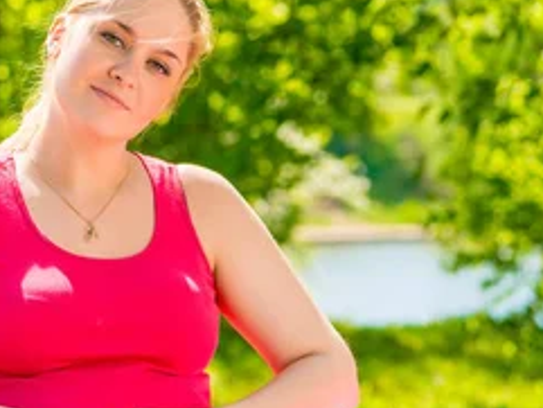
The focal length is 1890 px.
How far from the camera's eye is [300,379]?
4.29 m

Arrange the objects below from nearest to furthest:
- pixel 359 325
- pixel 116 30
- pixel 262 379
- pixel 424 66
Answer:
pixel 116 30 < pixel 424 66 < pixel 262 379 < pixel 359 325

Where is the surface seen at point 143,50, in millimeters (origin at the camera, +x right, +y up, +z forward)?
(-284, 339, 4218)

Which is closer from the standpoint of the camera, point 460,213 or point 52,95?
point 52,95

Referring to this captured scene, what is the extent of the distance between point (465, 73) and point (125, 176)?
975cm

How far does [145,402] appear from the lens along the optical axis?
162 inches

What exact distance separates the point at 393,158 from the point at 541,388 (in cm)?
4503

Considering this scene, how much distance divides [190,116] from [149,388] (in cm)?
759

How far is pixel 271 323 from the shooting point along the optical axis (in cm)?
439

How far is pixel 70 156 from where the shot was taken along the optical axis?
170 inches

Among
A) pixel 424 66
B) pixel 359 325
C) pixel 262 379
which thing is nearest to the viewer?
pixel 424 66

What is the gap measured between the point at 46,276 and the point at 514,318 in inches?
452

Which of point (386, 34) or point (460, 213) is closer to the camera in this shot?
point (386, 34)

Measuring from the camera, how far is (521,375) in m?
14.0

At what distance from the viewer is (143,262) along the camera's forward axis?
419cm

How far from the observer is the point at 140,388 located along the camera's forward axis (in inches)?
162

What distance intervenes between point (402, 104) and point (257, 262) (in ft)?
81.5

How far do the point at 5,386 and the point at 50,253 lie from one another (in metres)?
0.31

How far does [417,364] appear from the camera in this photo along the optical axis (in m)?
14.3

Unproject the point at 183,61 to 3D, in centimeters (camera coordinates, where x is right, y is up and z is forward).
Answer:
(-20, 32, 434)

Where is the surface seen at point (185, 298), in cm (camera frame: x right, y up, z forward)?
(-19, -21, 420)

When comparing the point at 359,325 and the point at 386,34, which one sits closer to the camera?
the point at 386,34

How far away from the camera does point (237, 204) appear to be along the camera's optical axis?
4.46 meters
